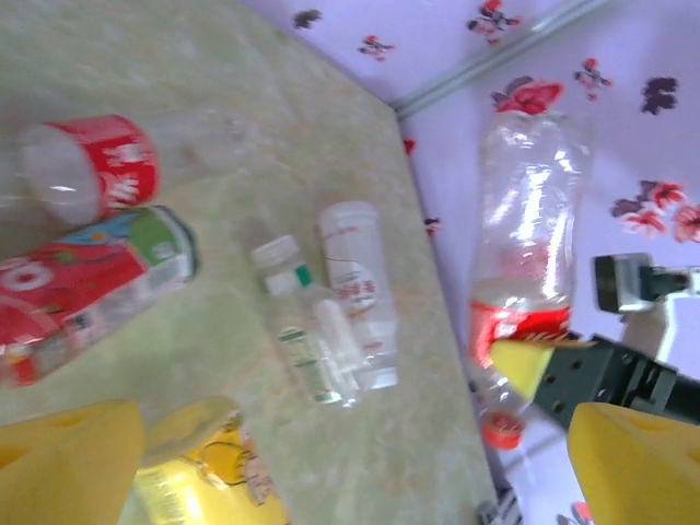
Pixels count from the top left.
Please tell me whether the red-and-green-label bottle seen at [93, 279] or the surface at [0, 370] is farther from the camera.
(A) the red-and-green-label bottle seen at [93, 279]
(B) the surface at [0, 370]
(A)
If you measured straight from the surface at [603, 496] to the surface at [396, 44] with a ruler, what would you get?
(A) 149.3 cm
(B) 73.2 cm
(B)
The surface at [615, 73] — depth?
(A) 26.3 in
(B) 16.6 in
(A)
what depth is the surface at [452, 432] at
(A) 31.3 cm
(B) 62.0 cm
(B)
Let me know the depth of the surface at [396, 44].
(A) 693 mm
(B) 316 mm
(A)
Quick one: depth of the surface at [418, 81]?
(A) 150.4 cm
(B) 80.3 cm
(B)
